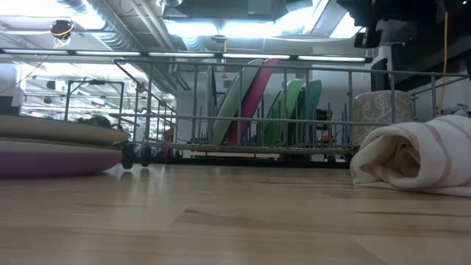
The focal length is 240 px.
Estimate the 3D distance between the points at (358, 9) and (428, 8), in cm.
14.9
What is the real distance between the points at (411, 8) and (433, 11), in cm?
5.7
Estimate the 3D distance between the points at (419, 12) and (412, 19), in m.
0.02
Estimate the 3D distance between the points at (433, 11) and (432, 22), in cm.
2.1
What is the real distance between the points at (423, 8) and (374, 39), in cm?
12.1
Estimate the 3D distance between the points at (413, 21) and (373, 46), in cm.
12.3
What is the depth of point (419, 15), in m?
0.48
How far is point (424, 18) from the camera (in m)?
0.48
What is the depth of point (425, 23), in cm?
49.1
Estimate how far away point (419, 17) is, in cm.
48.1
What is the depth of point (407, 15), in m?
0.47
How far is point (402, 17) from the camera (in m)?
0.48
